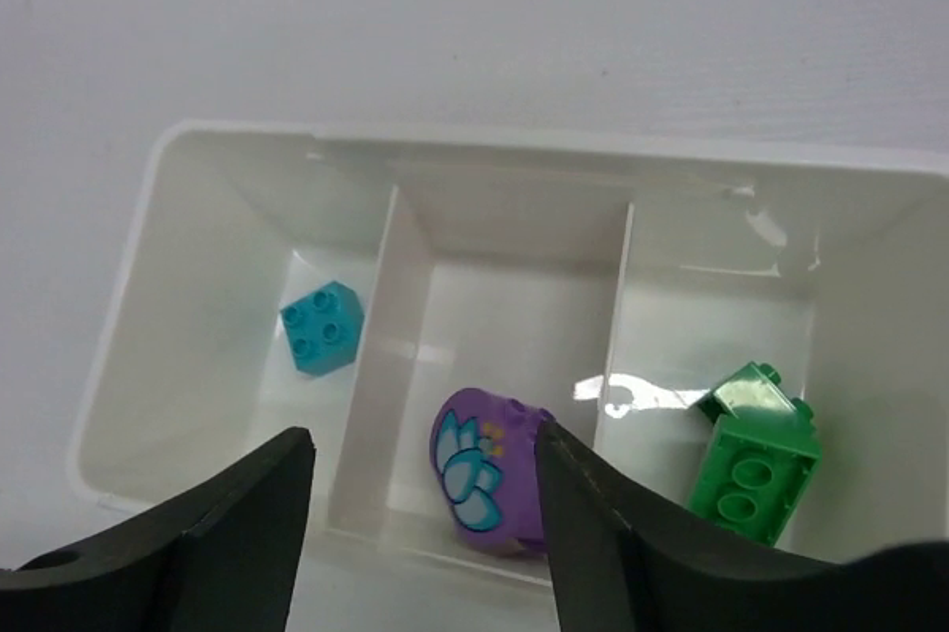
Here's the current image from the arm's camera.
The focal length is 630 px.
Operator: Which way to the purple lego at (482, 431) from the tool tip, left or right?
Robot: Right.
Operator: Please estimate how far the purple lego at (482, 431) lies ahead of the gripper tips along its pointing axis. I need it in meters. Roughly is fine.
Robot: 0.04m.
